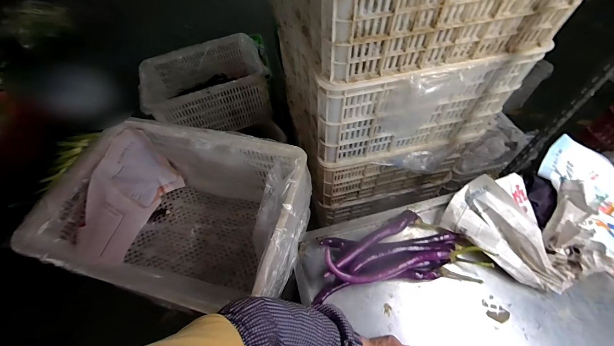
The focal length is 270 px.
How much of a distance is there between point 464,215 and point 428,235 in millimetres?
94

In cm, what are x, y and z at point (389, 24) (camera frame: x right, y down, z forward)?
(16.4, -29.5, 54.6)

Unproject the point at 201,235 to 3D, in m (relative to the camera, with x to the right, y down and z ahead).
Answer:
(-0.370, 0.220, 0.947)

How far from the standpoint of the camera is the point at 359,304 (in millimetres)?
599

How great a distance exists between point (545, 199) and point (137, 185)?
47.41 inches

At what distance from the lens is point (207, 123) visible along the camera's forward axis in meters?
1.544

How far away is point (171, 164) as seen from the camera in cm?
98.1

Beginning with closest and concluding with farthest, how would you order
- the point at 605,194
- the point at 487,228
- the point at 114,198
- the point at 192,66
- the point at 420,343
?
the point at 420,343 → the point at 487,228 → the point at 605,194 → the point at 114,198 → the point at 192,66

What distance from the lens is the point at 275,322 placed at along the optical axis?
14.22 inches

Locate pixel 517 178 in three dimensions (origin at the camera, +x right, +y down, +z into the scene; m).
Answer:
(0.512, 0.015, 0.673)

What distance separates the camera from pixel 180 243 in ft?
3.073

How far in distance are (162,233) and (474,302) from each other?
0.936 metres

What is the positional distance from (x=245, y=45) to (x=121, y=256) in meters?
1.284

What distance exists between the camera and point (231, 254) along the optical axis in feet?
2.949

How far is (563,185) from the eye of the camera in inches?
26.72

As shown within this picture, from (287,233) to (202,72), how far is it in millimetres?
1498

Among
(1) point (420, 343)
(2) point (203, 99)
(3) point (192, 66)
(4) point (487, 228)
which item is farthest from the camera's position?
(3) point (192, 66)

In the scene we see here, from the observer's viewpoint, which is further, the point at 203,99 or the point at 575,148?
the point at 203,99

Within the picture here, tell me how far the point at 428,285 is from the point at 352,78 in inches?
20.02

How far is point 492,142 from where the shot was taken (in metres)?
1.305

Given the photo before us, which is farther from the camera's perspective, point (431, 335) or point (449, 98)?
point (449, 98)

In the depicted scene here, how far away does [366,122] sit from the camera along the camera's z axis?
77.9cm

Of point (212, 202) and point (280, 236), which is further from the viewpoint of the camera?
point (212, 202)
